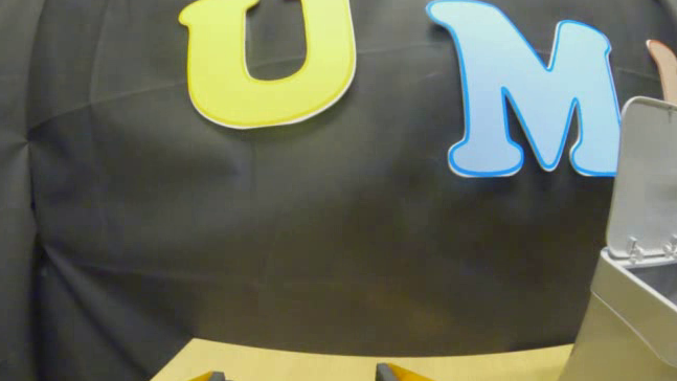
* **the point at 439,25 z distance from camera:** 474 mm
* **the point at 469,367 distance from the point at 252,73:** 716 mm
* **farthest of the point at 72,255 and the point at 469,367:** the point at 72,255
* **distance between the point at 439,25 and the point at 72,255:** 941 mm
